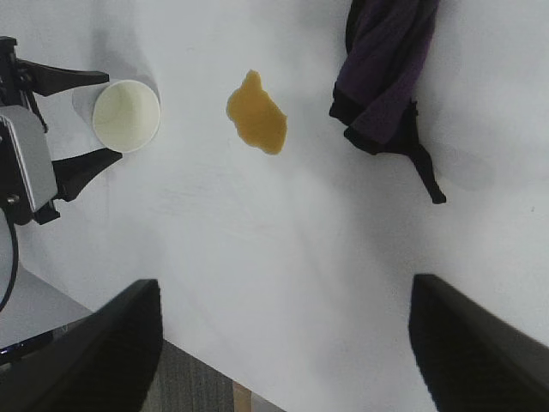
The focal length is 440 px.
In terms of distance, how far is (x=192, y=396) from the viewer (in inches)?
72.94

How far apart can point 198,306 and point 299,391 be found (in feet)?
0.444

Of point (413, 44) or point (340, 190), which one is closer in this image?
point (413, 44)

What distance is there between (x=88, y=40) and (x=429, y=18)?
0.412 metres

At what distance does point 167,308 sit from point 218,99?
0.240m

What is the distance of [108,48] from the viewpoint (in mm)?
494

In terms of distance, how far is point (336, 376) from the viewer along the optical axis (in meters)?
0.345

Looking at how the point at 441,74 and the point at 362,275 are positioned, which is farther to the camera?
the point at 362,275

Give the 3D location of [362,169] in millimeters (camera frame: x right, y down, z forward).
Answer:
(60, -19, 311)

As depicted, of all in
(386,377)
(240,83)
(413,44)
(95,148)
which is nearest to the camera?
(413,44)

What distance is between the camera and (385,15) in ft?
0.819

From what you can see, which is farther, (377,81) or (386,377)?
(386,377)

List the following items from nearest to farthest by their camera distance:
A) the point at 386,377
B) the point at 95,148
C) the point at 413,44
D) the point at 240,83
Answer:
the point at 413,44
the point at 386,377
the point at 240,83
the point at 95,148

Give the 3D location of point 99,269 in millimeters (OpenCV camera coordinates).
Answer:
(-231, 95, 573)

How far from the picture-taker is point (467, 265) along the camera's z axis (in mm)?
272

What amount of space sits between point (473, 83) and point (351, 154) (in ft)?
0.299

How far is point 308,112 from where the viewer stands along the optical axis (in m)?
0.333

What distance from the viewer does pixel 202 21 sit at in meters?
0.394

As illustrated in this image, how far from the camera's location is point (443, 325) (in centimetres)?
10.0

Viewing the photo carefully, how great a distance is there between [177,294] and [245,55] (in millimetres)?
257

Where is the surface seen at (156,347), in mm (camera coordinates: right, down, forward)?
(-32, 39, 116)

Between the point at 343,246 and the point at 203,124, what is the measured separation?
0.583 feet

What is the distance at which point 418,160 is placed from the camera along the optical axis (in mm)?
274
